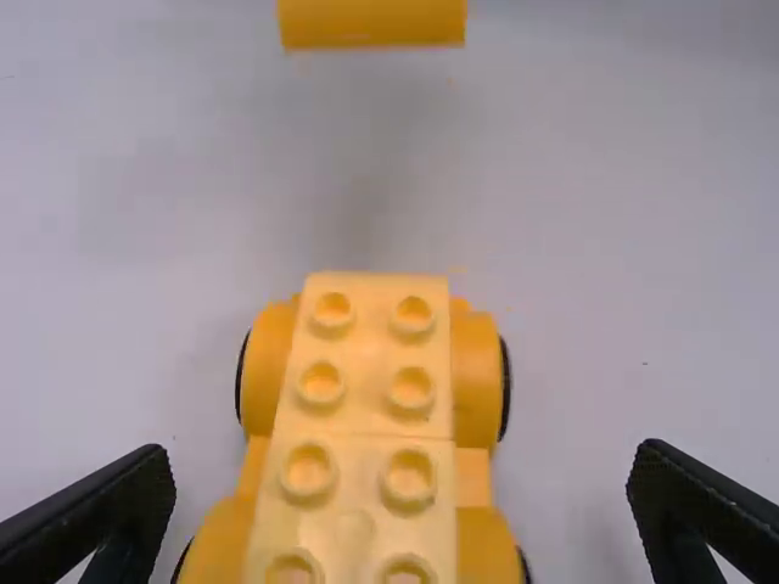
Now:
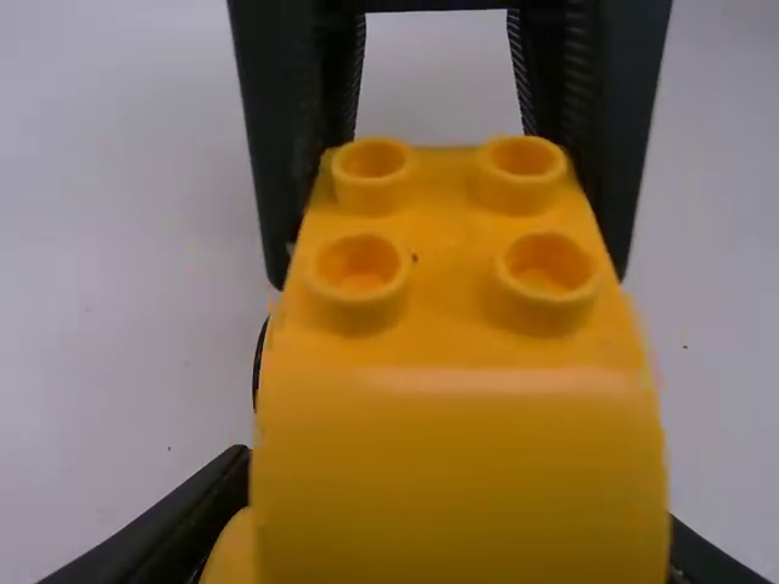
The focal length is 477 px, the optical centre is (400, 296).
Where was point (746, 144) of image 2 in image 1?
[728, 171]
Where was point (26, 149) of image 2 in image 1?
[48, 157]
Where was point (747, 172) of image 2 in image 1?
[726, 200]
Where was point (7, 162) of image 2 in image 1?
[31, 170]
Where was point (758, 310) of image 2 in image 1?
[717, 338]
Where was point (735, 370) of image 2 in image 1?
[688, 394]
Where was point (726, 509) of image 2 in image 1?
hidden
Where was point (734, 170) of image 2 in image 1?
[713, 198]
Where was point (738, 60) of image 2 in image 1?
[732, 84]
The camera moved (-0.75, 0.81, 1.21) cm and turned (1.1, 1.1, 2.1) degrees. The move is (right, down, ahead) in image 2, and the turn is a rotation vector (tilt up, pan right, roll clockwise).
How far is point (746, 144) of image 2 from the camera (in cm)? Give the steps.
Same point in image 1: (728, 171)
Lens distortion: small
Corrected for the turn = (728, 171) rotated by (-1.1, -1.1, -2.1) degrees = (709, 171)
Shift in x = 709 - 746 = -37 px
Pixels from centre = 709 - 400 = 309 px
Depth = (focal length * move right - pixels from centre * move ahead) / shift = (477 * (-0.75) - 309 * 1.21) / (-37) = (-357.75 - 373.89) / (-37) = -731.64 / (-37) = 19.8 cm
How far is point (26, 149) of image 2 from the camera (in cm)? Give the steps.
Same point in image 1: (48, 157)
Lens distortion: small
Corrected for the turn = (48, 157) rotated by (-1.1, -1.1, -2.1) degrees = (31, 178)
Shift in y = 178 - 149 = 29 px
Pixels from centre = 178 - 296 = -118 px
Depth = (focal length * move down - pixels from centre * move ahead) / shift = (477 * 0.81 - (-118) * 1.21) / 29 = (386.37 - (-142.78)) / 29 = 529.15 / 29 = 18.2 cm
